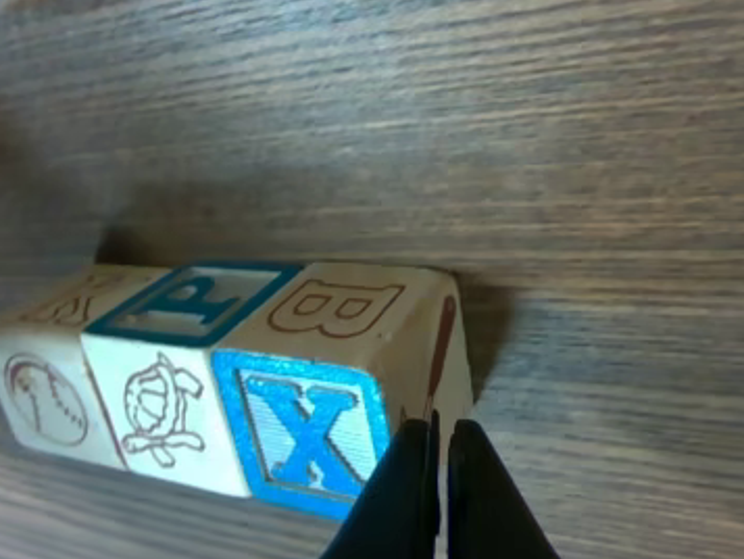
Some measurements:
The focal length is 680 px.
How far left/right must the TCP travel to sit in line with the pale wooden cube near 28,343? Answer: Left 7.4 cm.
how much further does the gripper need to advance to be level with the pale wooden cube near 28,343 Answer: Around 2.6 cm.
